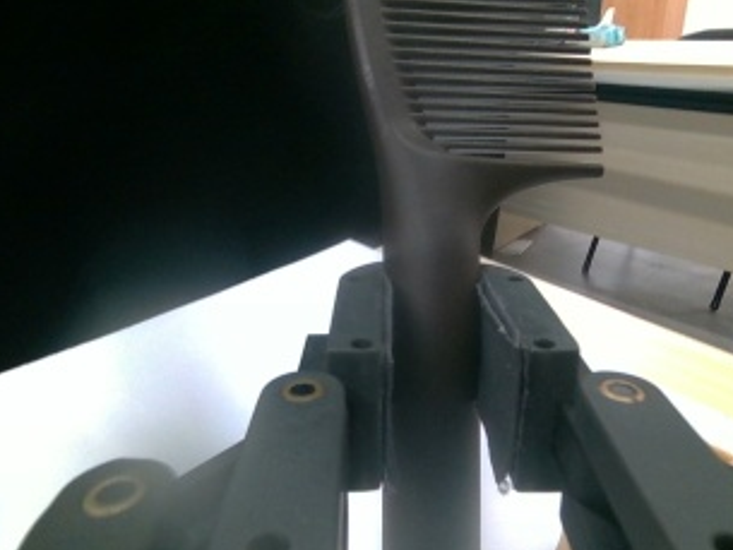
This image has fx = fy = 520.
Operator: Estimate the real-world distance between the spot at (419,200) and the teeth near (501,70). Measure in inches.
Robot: 1.0 in.
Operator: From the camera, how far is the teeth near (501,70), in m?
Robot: 0.083 m.
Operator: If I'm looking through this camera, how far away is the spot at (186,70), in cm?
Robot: 109.3 cm.
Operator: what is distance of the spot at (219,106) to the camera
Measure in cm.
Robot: 118.6 cm.
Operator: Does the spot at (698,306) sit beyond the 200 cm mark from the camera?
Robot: No.
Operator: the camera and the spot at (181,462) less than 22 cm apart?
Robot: No.
